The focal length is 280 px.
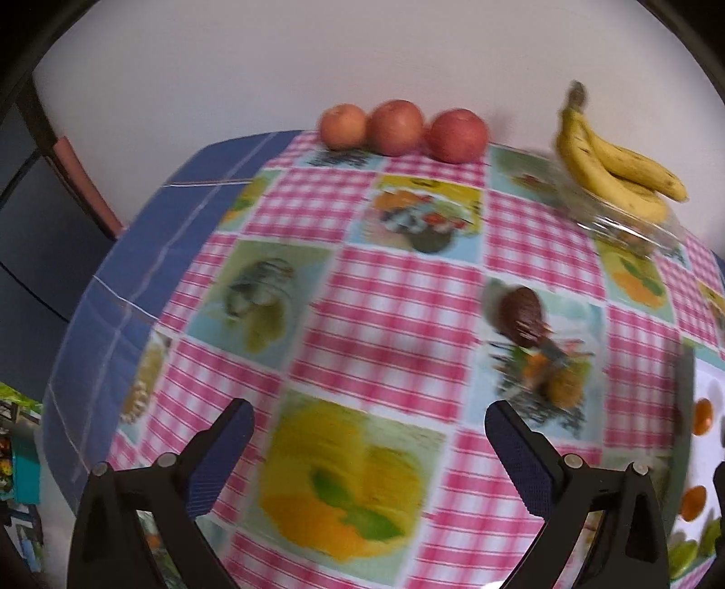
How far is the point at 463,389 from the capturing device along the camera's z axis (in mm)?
174

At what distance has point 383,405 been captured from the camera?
17.6 centimetres

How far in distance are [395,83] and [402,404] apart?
40.6cm

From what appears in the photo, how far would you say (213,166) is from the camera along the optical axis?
38.3 cm

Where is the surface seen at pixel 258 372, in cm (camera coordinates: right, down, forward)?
(-8.2, 4.1, 19.6)

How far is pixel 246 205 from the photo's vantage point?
0.295 meters

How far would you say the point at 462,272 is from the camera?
212 millimetres

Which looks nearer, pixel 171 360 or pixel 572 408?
pixel 572 408

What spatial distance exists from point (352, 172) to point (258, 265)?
0.158 meters

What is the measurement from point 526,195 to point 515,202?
0.028m

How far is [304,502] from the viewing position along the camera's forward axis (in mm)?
150

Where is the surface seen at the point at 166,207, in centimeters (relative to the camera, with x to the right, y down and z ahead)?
(-33.3, -18.4, 34.8)

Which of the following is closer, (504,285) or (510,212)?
(504,285)

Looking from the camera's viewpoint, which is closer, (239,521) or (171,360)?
(239,521)

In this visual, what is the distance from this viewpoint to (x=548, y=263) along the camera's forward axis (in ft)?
0.672

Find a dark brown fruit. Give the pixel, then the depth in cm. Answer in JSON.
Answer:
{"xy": [520, 314], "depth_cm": 16.4}

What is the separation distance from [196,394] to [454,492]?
0.206 meters

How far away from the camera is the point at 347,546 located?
13.3 cm
